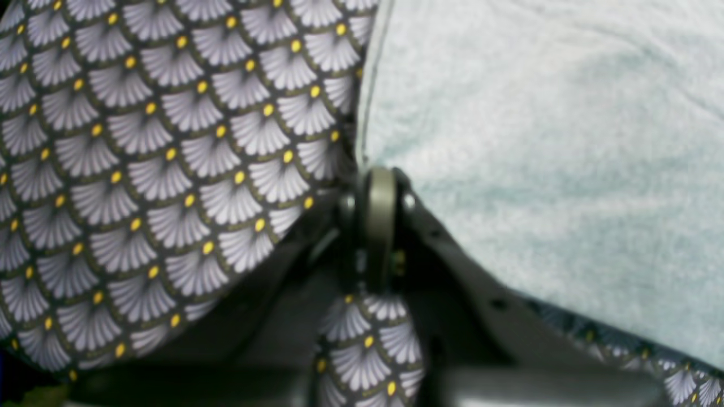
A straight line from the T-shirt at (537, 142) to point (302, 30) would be one hundred forty-five millimetres long.
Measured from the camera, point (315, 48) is one hundred seventy-five millimetres away.
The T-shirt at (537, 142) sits one hundred sixty-five millimetres from the camera.
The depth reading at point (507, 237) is one hundred sixty-four millimetres.
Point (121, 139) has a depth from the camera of one hundred sixty-one millimetres.
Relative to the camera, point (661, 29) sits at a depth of one hundred eighty-four millimetres.
